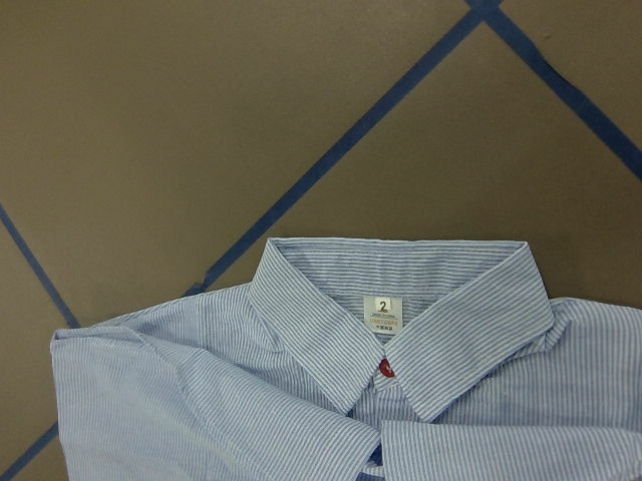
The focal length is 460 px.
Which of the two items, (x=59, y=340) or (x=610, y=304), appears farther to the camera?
(x=59, y=340)

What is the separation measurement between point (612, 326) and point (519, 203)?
8.2 centimetres

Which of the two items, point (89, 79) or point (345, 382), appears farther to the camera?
point (89, 79)

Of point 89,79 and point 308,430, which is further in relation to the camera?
point 89,79

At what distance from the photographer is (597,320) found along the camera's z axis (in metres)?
0.251

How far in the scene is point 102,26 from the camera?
0.367m

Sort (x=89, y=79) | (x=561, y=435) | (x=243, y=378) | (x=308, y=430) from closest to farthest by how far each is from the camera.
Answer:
(x=561, y=435) < (x=308, y=430) < (x=243, y=378) < (x=89, y=79)

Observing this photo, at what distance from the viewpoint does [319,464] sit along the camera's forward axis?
292 mm

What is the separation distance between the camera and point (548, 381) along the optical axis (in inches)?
10.52

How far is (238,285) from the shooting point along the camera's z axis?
0.328 metres

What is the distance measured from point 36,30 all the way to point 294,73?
0.251 metres

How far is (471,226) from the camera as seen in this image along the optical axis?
0.907 feet

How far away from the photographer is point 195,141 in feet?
1.116

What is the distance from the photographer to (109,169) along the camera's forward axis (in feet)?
1.221

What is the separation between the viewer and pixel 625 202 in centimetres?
24.7

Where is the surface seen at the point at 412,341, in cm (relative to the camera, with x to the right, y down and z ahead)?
(5.6, 6.3, 28.5)

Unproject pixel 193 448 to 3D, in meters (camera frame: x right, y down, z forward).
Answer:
(-0.097, 0.158, 0.349)

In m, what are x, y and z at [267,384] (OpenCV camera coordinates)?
(-0.038, 0.100, 0.319)

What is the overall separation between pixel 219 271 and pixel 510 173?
205 millimetres

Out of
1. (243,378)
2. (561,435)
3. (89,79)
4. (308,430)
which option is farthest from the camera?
(89,79)

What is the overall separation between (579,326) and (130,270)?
0.317 metres

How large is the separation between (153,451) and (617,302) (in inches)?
13.52

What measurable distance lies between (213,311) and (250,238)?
0.197ft
